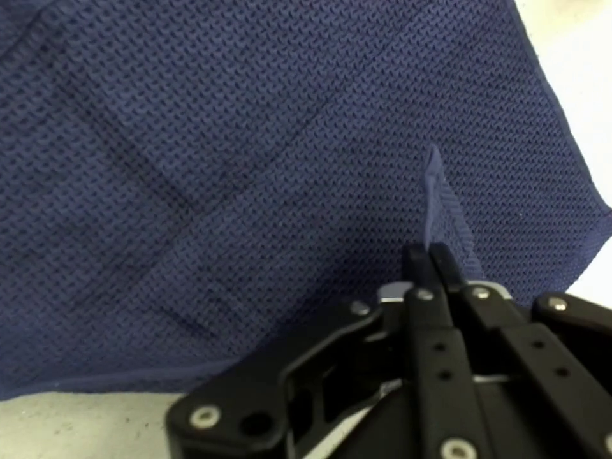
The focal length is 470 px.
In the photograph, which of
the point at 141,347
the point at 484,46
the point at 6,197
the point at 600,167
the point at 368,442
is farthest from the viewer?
the point at 600,167

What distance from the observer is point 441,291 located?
0.12 meters

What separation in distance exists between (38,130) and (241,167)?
83mm

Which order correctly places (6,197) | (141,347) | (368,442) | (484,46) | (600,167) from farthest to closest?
(600,167) → (484,46) → (141,347) → (6,197) → (368,442)

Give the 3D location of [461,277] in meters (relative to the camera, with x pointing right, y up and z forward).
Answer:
(0.046, -0.014, 0.136)

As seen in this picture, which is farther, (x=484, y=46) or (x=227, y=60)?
(x=484, y=46)

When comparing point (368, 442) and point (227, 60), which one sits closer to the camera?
point (368, 442)

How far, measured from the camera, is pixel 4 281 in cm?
20.5

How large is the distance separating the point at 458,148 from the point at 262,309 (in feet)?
0.47

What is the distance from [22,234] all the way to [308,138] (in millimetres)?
132

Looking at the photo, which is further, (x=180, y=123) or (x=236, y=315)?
(x=236, y=315)

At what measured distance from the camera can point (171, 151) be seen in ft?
0.70

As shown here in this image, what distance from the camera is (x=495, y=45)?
10.29 inches

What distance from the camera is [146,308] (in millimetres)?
225

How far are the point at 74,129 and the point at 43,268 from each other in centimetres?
6.1

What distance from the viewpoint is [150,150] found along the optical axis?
21.1 centimetres

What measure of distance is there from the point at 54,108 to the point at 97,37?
33 mm

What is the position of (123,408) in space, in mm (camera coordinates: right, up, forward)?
(-87, -87, 234)

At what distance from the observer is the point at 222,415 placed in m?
0.09

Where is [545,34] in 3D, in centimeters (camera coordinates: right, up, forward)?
(14.7, 12.1, 27.5)

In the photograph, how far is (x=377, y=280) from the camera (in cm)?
26.7

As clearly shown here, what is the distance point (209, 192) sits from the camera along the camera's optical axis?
224 mm
